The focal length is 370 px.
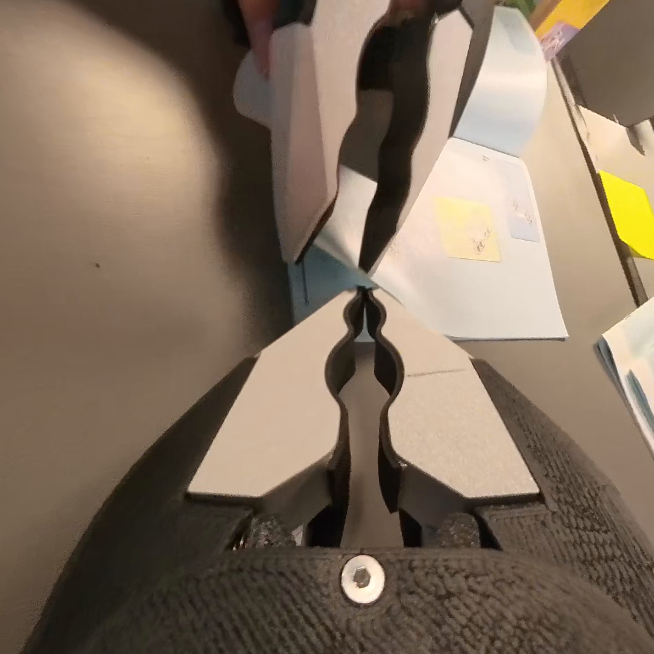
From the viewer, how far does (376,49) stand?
148mm

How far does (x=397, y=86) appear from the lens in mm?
138

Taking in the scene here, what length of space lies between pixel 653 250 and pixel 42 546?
0.424 metres

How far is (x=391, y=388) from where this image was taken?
0.344 feet

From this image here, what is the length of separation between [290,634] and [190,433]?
44mm

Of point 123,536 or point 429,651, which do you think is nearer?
point 429,651

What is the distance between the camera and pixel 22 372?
113 mm

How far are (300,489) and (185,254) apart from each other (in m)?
0.100

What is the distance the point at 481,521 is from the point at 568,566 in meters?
0.013

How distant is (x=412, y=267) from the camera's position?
6.98 inches

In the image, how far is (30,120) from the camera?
13.3 cm

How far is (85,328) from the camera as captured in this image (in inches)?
4.77

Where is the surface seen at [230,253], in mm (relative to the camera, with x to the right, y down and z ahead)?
(-35, -28, 146)

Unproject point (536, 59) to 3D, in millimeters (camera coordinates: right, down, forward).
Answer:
(134, -169, 217)

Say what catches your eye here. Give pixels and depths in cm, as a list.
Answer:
- grey desk [69, 216]: 12.9 cm
- yellow note [631, 216]: 29.3 cm

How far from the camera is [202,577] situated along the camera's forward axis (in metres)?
0.053
